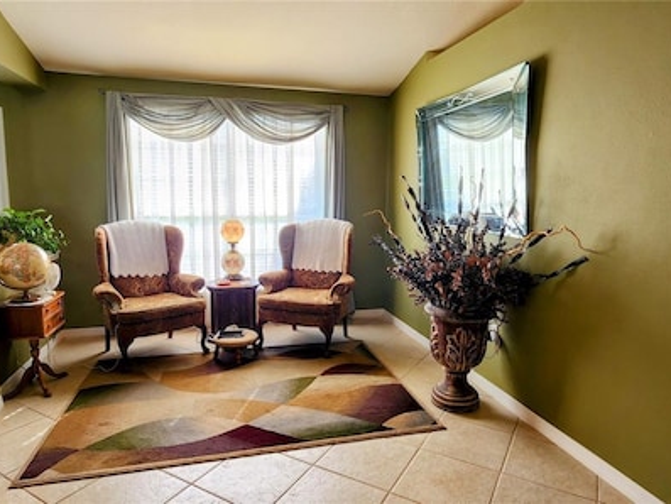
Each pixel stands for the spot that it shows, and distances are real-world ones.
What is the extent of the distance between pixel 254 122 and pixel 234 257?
132cm

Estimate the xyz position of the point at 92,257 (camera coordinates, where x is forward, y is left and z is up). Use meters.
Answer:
(4.11, 2.19, -0.05)

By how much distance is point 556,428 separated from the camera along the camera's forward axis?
7.77ft

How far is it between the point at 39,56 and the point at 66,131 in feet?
1.97

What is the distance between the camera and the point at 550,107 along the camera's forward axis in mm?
2403

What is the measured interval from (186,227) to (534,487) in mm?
3484

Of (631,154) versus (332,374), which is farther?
(332,374)

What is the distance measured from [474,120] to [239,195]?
2.34m

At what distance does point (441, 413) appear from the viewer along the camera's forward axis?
2689 mm

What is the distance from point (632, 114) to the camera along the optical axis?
192 cm

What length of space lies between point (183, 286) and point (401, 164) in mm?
2278

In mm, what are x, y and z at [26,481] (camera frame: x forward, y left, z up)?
(2042, 1381, -1022)

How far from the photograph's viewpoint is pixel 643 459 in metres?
1.91

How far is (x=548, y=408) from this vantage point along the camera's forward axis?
2433 millimetres

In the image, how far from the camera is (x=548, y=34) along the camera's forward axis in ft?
7.82

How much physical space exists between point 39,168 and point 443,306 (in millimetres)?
3570

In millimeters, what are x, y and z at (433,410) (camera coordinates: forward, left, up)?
(2733, -593, -955)

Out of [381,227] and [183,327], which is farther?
[381,227]

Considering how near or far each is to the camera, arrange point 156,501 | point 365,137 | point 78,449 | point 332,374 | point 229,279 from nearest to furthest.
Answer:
point 156,501 < point 78,449 < point 332,374 < point 229,279 < point 365,137

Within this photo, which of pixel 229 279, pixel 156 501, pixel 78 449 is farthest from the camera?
pixel 229 279

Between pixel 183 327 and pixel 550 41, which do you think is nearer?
pixel 550 41

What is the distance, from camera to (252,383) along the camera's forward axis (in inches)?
123

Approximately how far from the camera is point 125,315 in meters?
3.29
